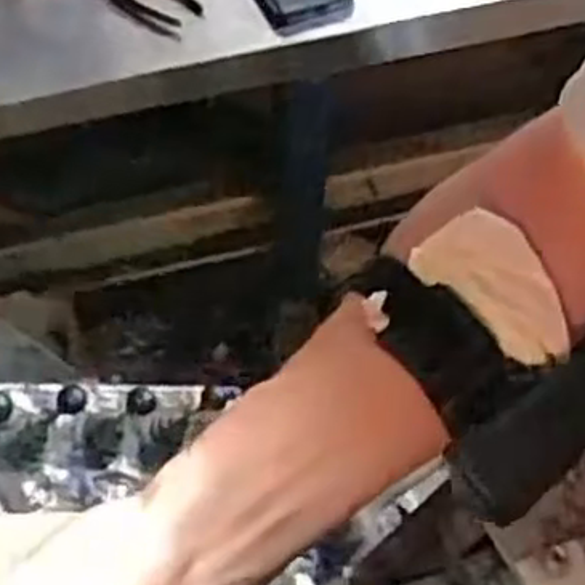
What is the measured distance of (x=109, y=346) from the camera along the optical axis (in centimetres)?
159.0

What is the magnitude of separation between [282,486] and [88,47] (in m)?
0.57

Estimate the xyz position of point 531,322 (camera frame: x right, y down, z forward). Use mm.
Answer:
(99, 12, 446)

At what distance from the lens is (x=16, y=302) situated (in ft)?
4.22

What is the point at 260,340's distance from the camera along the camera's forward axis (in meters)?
1.65

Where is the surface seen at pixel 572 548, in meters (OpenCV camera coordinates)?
(0.117, 0.107, 0.458)

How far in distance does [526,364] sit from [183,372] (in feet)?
4.03

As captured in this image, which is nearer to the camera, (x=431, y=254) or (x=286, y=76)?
(x=431, y=254)

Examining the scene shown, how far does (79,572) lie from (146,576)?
0.084ft

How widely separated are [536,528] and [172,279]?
1.14 meters

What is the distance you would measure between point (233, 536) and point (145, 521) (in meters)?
0.04

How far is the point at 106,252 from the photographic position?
149.7cm

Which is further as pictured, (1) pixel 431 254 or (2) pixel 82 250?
(2) pixel 82 250

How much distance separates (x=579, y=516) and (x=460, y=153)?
3.438 ft

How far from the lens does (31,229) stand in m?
1.44

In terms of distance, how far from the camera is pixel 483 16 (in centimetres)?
89.8

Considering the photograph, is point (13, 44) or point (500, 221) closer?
point (500, 221)

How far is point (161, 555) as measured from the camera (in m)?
0.41

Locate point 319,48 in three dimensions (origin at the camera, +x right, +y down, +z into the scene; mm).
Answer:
(23, -209, 904)

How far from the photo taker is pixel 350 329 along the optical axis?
44.9cm

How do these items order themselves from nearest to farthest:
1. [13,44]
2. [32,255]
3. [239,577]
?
[239,577]
[13,44]
[32,255]

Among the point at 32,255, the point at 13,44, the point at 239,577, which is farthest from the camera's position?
the point at 32,255

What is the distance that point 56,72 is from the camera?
0.88 metres
